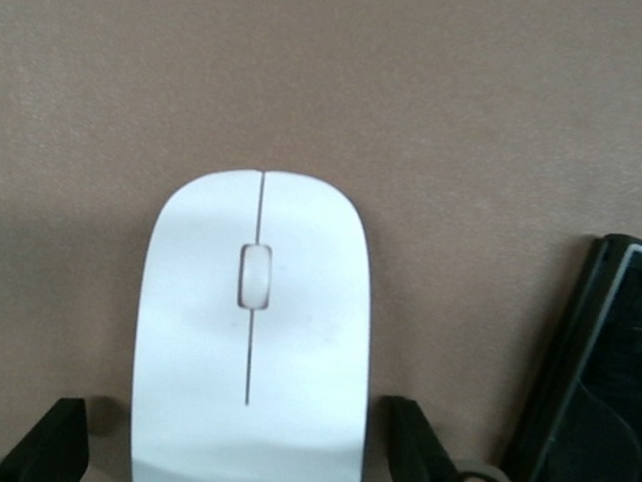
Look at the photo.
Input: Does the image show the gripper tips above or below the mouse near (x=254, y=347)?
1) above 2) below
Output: 2) below
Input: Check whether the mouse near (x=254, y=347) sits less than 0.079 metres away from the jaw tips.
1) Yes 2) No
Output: 1) Yes
